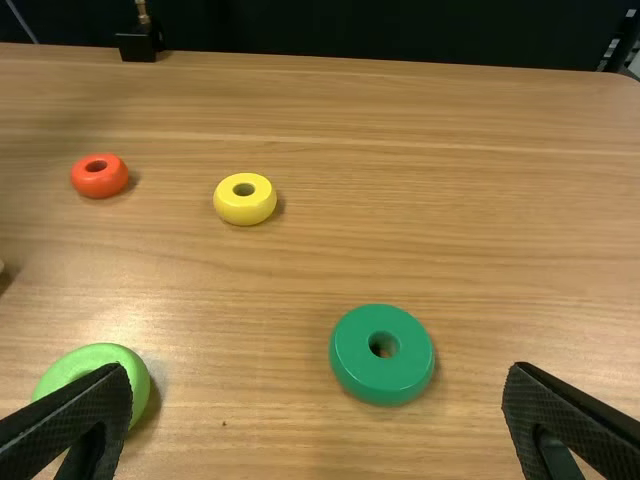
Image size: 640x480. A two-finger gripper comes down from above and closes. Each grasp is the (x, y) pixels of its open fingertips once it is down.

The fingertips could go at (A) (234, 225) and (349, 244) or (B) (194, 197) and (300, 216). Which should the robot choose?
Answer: B

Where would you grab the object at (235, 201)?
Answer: [[202, 209], [289, 201]]

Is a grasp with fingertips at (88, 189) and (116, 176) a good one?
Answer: No

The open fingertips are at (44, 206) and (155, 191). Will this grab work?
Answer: No

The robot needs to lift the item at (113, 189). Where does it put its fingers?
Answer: [[61, 195], [142, 171]]

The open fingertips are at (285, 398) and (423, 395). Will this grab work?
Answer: No

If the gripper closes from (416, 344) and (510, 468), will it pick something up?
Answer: No

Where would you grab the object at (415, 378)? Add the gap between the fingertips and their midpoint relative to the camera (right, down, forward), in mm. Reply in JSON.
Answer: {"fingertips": [[314, 336], [448, 386]], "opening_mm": 79, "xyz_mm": [37, 67, 219]}

